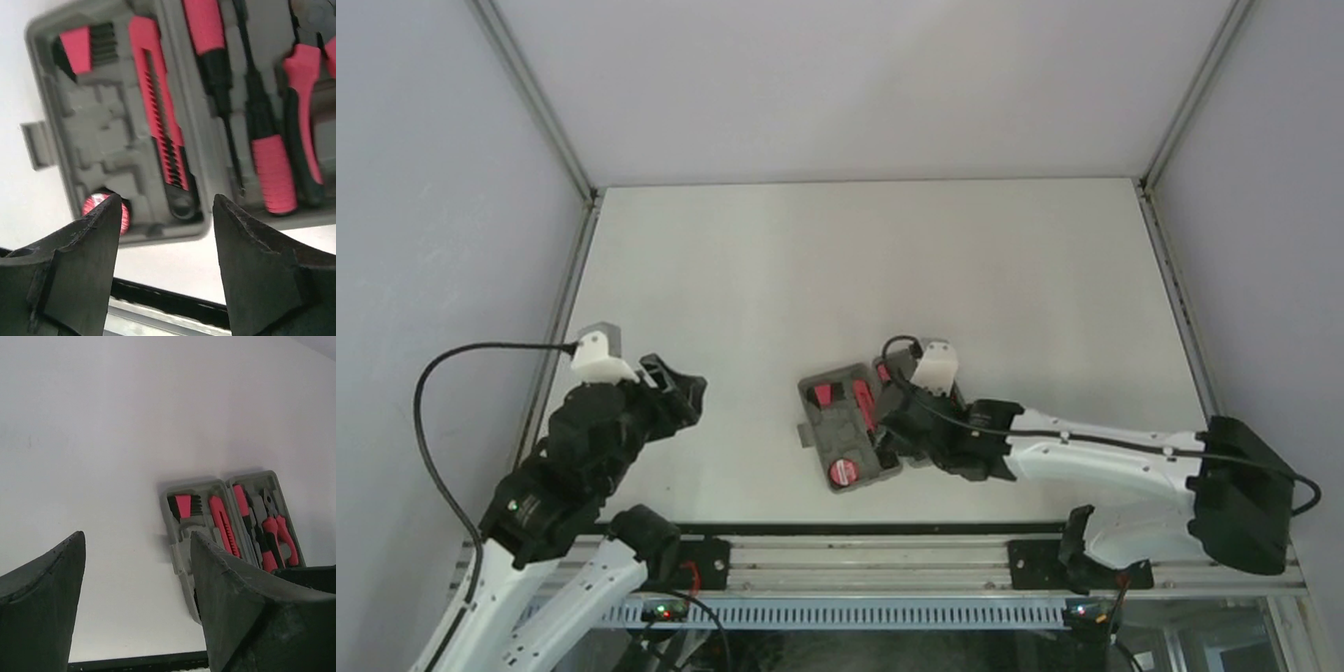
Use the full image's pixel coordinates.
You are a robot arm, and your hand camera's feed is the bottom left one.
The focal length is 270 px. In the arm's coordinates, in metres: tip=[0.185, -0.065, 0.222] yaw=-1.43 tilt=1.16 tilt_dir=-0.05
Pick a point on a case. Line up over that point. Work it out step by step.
Case: at (195, 526)
Spot straight below the gripper: (69, 558)
Gap right in the picture ≈ 0.181 m
Gap up in the picture ≈ 0.050 m
Picture right, in the arm's axes = (cos(yaw), sin(yaw)) = (cos(-1.43), sin(-1.43)) = (0.140, -0.990)
Picture up, in the arm's axes = (-sin(yaw), cos(yaw)) = (0.990, 0.140)
Move = gap right * picture right + gap up * picture up = 0.181 * (0.140, -0.990) + 0.050 * (0.990, 0.140) = (0.075, -0.172) m
Target = tip + move = (0.185, -0.065) + (0.075, -0.172) = (0.260, -0.237) m
Length of the move = sqrt(0.075^2 + (-0.172)^2) = 0.188 m
Lined up already (within 0.02 m)? 0.188 >= 0.02, so no
